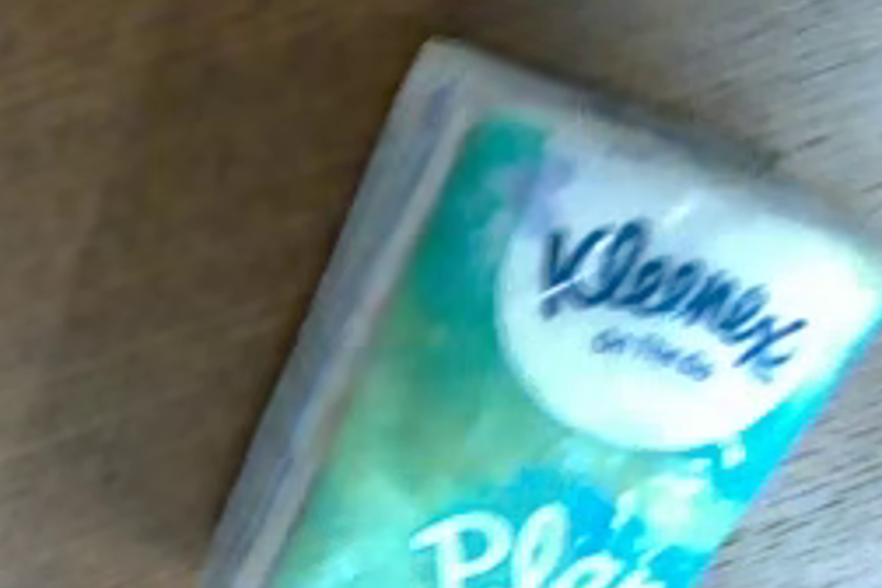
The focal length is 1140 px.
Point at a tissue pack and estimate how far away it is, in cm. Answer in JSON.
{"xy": [600, 309], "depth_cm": 10.9}
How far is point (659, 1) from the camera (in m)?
0.122
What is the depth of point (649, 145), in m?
0.106
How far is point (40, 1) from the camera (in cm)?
10.9
